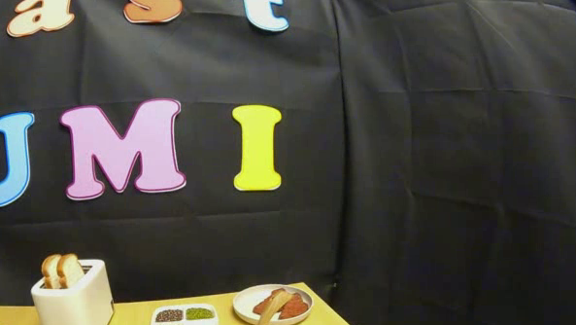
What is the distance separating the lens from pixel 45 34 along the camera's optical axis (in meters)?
0.663

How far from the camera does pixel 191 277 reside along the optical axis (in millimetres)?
870

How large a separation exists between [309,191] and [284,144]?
0.211 m

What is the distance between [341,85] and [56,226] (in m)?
1.216

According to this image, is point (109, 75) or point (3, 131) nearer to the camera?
point (3, 131)

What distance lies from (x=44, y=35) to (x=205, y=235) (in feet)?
2.967

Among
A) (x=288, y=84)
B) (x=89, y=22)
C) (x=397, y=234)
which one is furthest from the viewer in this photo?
(x=288, y=84)

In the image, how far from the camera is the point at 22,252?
591 millimetres

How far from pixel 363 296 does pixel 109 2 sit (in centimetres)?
148.1

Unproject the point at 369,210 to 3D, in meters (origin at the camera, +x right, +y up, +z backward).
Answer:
(0.312, -0.188, -1.132)

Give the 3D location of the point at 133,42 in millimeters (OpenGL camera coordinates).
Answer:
(-437, 457, -827)

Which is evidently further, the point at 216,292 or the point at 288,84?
the point at 288,84

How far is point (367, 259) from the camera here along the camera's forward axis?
1.095 m

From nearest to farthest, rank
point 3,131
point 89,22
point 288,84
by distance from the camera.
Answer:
point 3,131, point 89,22, point 288,84

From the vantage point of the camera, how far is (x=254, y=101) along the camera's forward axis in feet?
3.491

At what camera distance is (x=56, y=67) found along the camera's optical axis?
68.7cm

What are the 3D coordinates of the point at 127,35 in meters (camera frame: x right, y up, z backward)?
(-0.453, 0.487, -0.816)

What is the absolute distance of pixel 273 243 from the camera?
1.037 m

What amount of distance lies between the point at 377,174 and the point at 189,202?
0.684m

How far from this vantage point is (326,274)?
1.165 metres

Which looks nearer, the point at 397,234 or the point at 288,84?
the point at 397,234

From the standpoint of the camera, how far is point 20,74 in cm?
62.0

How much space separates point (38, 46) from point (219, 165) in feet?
2.405
